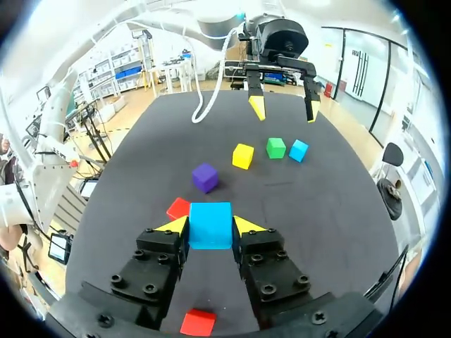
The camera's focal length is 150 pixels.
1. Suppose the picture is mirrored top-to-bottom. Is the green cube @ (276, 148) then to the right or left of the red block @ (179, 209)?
right
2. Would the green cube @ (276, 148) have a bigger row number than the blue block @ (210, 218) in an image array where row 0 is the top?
no
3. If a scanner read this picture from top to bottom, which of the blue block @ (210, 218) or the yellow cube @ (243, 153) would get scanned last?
the blue block
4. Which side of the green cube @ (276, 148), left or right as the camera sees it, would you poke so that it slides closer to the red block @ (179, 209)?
right
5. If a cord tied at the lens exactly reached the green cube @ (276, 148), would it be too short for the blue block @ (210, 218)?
no
